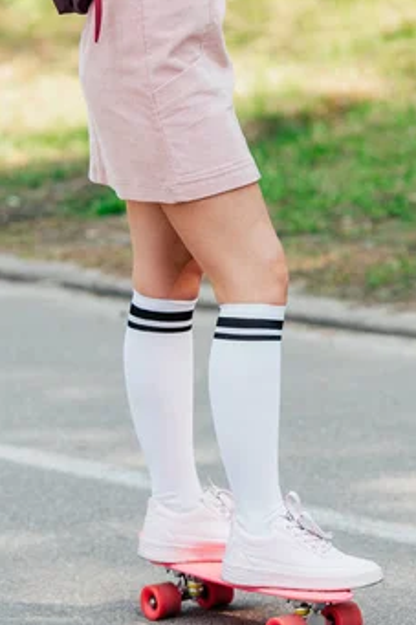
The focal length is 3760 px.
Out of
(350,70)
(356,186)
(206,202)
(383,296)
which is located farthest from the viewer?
(350,70)

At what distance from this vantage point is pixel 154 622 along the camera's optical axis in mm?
8099

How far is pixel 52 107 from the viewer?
67.0 feet

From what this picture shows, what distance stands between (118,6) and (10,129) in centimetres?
1237

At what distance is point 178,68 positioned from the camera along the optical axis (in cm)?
743

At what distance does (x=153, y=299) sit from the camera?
795cm

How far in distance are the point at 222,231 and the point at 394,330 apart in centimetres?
566

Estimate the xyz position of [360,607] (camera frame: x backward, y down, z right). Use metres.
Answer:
(-8.10, 0.63, 0.33)

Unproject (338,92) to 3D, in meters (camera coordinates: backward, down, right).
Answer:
(-19.59, -1.15, 0.68)

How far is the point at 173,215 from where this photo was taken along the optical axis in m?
7.63

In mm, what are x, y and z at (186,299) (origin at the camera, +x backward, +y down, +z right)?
(-7982, -27, -47)

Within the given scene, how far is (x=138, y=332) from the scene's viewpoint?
26.2 feet

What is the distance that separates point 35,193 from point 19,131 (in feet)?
7.16

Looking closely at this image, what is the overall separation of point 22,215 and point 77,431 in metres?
5.91

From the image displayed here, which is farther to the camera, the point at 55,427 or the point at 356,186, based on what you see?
the point at 356,186

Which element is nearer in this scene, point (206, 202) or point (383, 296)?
point (206, 202)

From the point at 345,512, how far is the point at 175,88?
7.59 ft

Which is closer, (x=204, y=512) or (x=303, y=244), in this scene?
(x=204, y=512)

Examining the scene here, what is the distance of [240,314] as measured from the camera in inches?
298

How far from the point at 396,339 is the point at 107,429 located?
2.20 meters

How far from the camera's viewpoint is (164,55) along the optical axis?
24.2 feet

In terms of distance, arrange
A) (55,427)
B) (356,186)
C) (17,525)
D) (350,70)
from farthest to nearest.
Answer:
(350,70) > (356,186) > (55,427) > (17,525)

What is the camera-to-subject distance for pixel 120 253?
15.5 m
